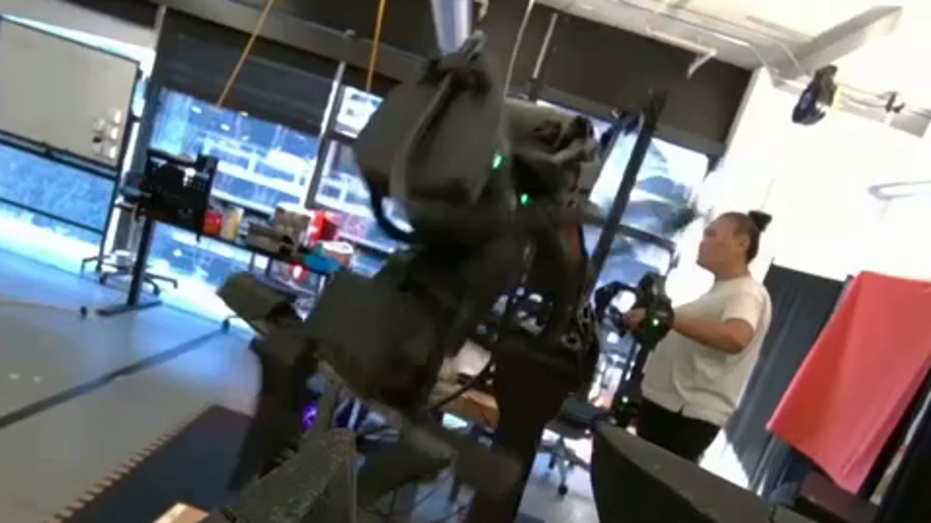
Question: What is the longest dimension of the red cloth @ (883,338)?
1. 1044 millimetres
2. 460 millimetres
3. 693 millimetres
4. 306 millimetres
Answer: 1

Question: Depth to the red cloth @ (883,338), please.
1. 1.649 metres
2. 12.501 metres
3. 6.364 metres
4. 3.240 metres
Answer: 4

